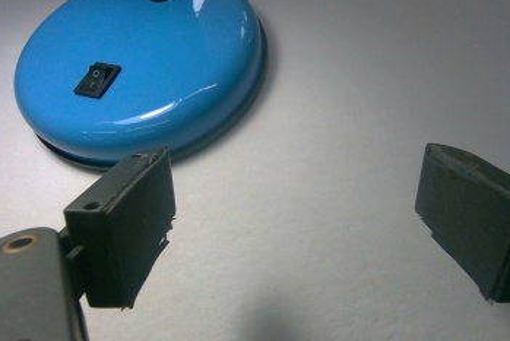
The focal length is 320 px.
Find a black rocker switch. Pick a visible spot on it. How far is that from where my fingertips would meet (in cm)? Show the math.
Where the fingertips would meet: pixel (297, 183), depth ≈ 11.2 cm
Black rocker switch: pixel (97, 79), depth ≈ 15.6 cm
Ahead = object depth - fingertip depth = 15.6 - 11.2 = 4.4 cm
Right of the fingertips ≈ -9.6 cm
Down from the fingertips ≈ -4.9 cm
Straight-line distance = √(ahead² + right² + down²) = √(4.4² + (-9.6)² + (-4.9)²) = 11.6 cm
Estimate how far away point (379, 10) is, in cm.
20.2
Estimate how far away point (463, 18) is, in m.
0.192
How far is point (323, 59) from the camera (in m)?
0.185
